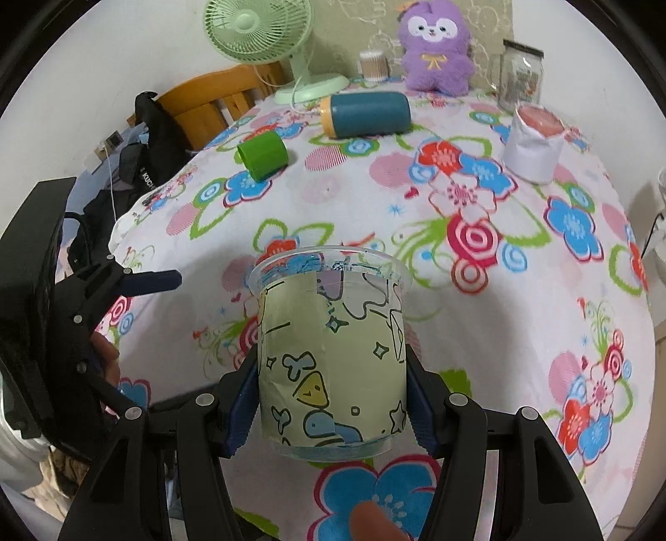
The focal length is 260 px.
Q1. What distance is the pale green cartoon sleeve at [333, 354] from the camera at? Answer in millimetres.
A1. Depth: 78 millimetres.

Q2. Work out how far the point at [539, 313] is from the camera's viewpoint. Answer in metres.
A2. It's about 0.139 metres away.

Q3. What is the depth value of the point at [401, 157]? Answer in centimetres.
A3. Somewhere near 25.2 centimetres.

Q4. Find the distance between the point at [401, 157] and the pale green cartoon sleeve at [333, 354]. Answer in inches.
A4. I'd say 9.8 inches.

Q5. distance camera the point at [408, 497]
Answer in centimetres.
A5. It's roughly 10.5 centimetres from the lens.

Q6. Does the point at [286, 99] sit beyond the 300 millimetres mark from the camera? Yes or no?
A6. yes

